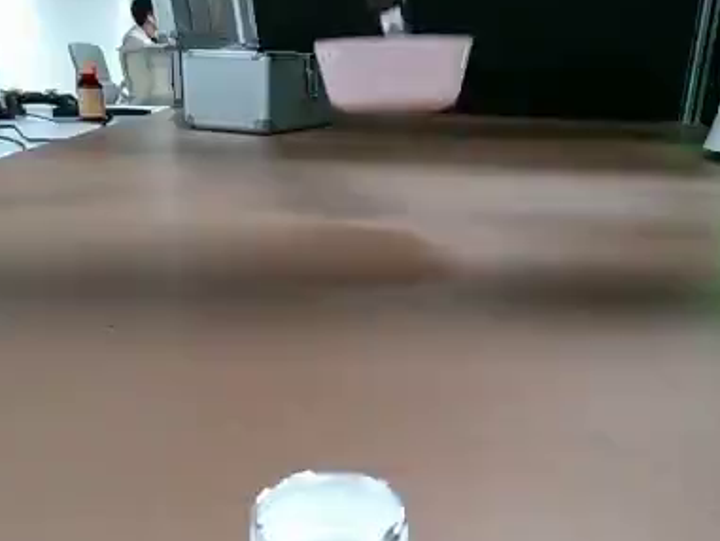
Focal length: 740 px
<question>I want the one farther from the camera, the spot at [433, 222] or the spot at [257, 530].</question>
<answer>The spot at [433, 222].</answer>
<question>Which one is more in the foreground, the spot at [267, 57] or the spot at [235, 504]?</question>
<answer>The spot at [235, 504].</answer>
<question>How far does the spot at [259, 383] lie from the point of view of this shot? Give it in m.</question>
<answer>0.301 metres.</answer>
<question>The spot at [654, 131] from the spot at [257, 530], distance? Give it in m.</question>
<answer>1.458 metres.</answer>
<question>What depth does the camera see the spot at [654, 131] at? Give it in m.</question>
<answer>1.420 metres.</answer>
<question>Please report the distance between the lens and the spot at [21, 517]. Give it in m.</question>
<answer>0.209 metres.</answer>
